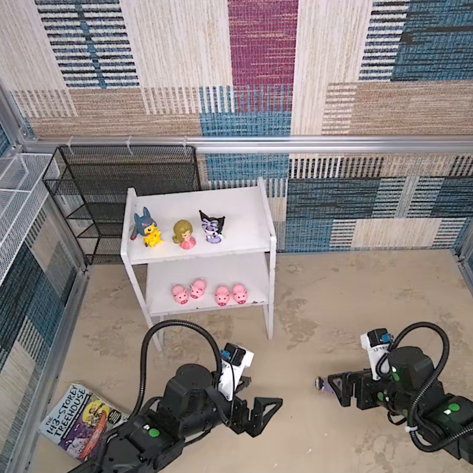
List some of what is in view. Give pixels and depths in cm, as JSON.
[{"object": "black purple bat toy", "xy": [212, 226], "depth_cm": 74.6}, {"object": "olive green figure toy", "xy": [182, 228], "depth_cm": 75.2}, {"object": "yellow blue pokemon toy", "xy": [145, 227], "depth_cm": 75.0}, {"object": "black wire mesh rack", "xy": [91, 184], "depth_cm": 106.4}]
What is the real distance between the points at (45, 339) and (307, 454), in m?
0.736
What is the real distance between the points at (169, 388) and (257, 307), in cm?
36.2
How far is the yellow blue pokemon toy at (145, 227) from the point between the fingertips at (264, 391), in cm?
38.7
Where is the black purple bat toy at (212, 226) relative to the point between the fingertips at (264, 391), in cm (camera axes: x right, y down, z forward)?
-9.8, -31.5, -3.3
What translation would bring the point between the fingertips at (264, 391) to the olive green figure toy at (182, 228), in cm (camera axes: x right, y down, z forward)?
-15.5, -31.2, -2.7
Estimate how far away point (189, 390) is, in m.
0.593
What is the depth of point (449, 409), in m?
0.610
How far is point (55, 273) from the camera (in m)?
1.133
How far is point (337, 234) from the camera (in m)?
1.229
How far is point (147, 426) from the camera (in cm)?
60.1
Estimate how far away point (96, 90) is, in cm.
87.0
